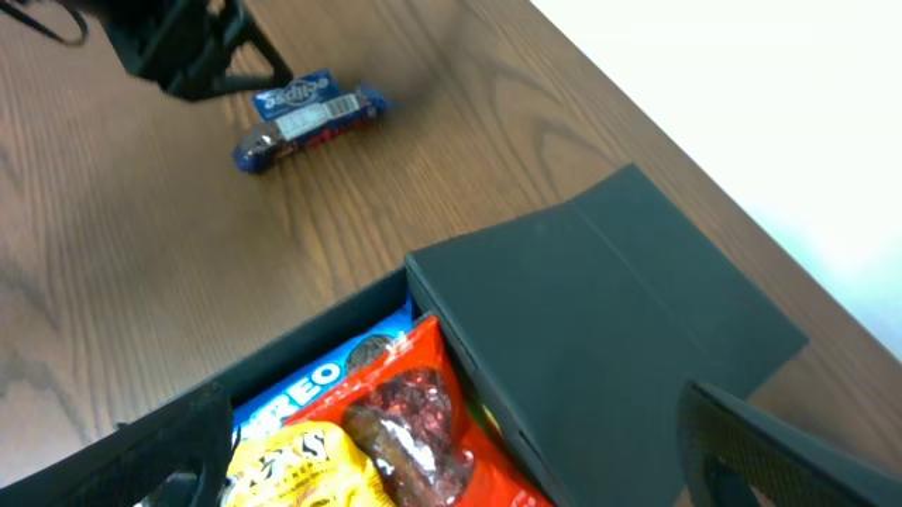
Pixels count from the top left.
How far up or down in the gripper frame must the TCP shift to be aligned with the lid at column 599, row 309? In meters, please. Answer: down: 0.106 m
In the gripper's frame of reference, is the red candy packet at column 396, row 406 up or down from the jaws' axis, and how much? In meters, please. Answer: down: 0.122 m
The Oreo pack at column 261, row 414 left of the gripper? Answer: yep
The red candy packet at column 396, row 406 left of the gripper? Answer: yep
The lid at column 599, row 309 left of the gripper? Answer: nope
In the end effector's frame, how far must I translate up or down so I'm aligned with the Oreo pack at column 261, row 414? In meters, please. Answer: down: 0.136 m
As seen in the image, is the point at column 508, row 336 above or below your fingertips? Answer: above
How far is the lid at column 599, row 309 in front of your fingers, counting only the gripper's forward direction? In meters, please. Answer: 0.215 m
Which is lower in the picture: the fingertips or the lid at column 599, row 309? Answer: the fingertips
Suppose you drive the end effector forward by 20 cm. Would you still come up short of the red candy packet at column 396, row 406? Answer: nope
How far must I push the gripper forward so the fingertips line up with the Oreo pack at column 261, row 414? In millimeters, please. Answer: 140 mm
